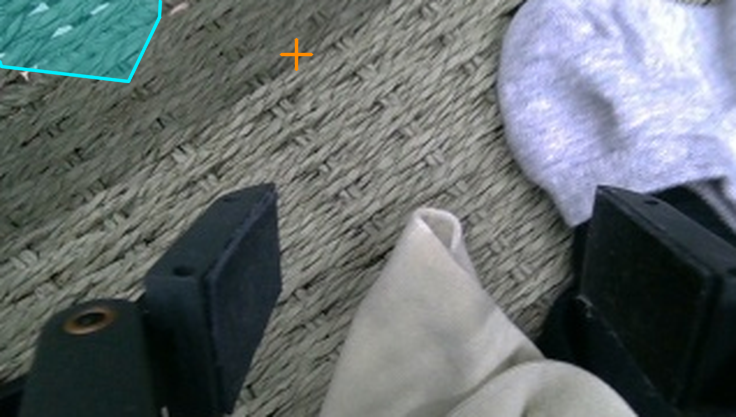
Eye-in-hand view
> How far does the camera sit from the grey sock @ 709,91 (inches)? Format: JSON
{"estimate_in": 5.1}
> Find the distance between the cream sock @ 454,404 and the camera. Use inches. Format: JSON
{"estimate_in": 4.7}
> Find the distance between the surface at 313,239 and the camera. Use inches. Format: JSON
{"estimate_in": 5.6}
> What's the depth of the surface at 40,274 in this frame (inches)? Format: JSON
{"estimate_in": 5.5}
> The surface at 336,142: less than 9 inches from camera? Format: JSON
{"estimate": true}
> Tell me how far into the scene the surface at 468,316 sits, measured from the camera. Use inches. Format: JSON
{"estimate_in": 4.7}
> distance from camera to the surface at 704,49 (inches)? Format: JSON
{"estimate_in": 5.4}
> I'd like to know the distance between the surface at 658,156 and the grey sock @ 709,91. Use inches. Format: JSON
{"estimate_in": 1.2}
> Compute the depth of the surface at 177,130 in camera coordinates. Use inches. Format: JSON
{"estimate_in": 5.7}
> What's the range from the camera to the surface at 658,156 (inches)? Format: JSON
{"estimate_in": 4.7}
